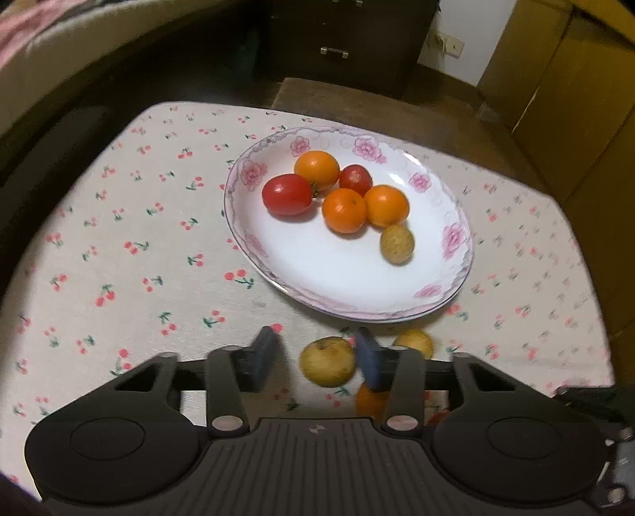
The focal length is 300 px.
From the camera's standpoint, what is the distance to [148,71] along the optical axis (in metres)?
0.310

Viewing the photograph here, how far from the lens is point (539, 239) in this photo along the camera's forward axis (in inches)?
10.97

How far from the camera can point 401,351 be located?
0.353ft

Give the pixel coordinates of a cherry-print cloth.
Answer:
(119, 254)

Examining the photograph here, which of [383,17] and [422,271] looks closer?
[422,271]

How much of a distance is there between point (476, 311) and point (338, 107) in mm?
320

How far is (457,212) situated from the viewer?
0.728 ft

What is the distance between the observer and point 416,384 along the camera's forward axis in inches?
3.14

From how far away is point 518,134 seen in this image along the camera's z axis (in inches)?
33.23

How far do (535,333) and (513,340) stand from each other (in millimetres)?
34

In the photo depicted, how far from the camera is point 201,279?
18.3 cm

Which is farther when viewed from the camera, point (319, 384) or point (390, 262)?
point (390, 262)

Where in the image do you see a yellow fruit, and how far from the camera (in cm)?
(328, 361), 14.9 cm

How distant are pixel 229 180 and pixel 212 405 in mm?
158

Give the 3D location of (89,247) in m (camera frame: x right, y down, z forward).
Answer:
(-0.169, -0.015, 0.173)

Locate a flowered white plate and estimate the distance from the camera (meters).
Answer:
[437,294], 0.177 meters

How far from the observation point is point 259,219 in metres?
0.203

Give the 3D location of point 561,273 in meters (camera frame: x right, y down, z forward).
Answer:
(0.286, 0.007, 0.258)

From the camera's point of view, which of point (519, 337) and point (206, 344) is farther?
point (519, 337)

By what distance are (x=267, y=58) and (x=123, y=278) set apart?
0.965 metres
